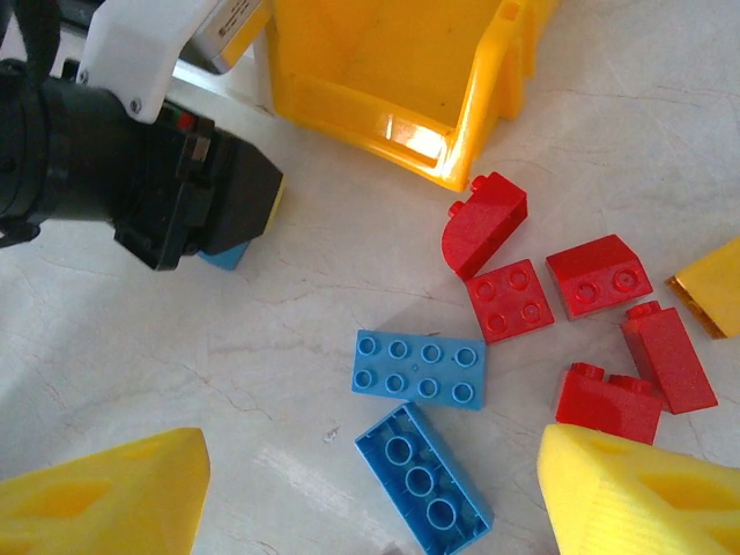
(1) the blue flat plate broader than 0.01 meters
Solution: Yes
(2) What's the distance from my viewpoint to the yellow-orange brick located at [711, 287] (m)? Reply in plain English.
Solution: Seen from the camera, the yellow-orange brick located at [711, 287] lies at a depth of 0.184 meters.
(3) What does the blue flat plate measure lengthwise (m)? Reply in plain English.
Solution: From one end to the other, the blue flat plate is roughly 0.064 meters.
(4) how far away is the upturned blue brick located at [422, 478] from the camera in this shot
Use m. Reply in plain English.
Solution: In camera coordinates, the upturned blue brick located at [422, 478] has a depth of 0.210 meters.
